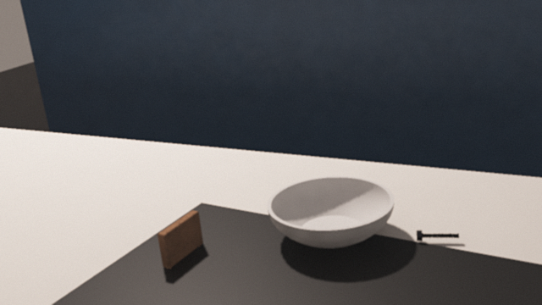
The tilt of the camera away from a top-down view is 70°.
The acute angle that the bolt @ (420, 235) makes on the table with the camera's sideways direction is 11°.
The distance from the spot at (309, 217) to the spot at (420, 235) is 13.2 cm.
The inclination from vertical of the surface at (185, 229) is 0°.
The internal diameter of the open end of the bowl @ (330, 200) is 13.0 cm.
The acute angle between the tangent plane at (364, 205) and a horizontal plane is 42°.
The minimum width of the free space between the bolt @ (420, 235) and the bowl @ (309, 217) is 3.1 cm.
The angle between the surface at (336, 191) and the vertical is 33°.
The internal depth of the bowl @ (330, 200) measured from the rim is 3.6 cm.
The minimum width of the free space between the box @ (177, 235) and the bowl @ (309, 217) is 7.6 cm.
